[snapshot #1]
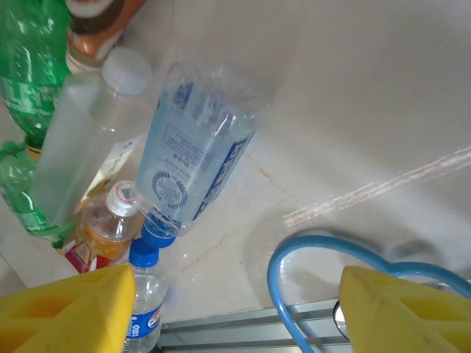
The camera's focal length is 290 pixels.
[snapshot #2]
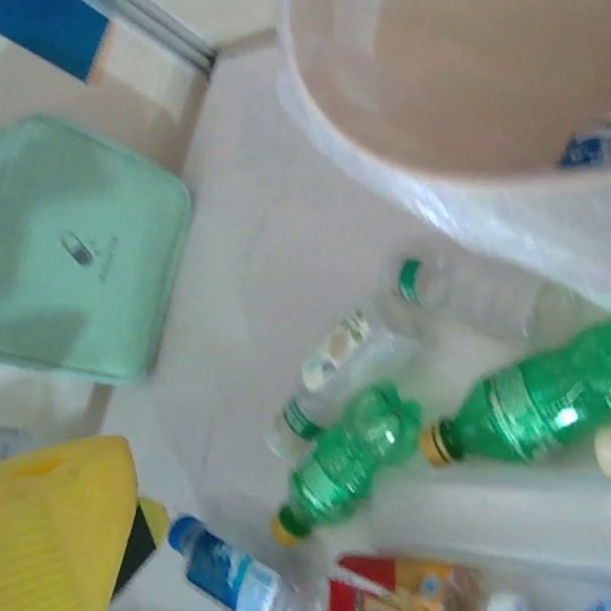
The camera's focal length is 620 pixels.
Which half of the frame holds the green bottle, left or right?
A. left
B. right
B. right
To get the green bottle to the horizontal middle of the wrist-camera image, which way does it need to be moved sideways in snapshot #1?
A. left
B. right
B. right
